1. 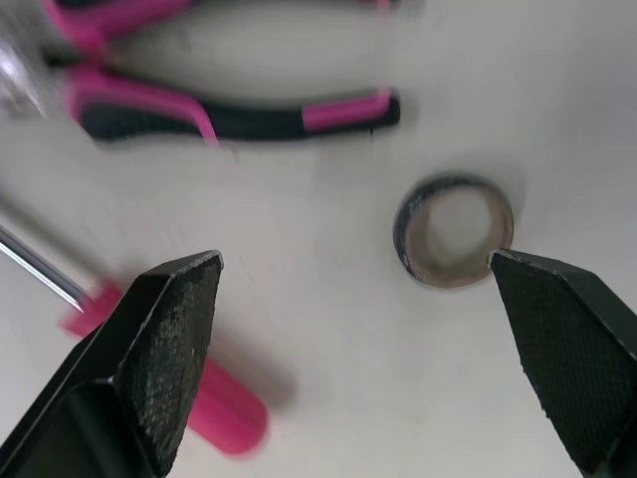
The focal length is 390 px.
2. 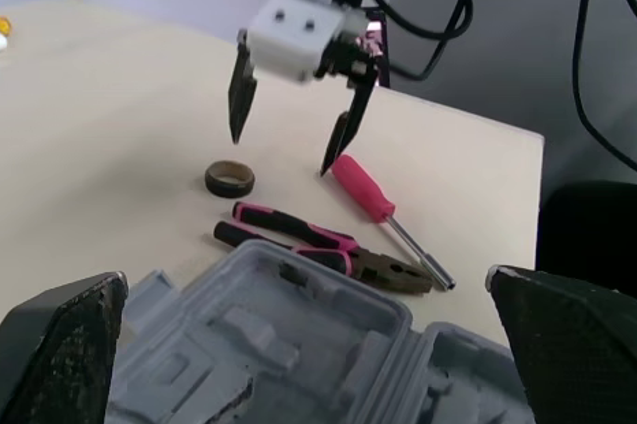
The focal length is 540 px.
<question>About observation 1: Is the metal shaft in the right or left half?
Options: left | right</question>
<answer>left</answer>
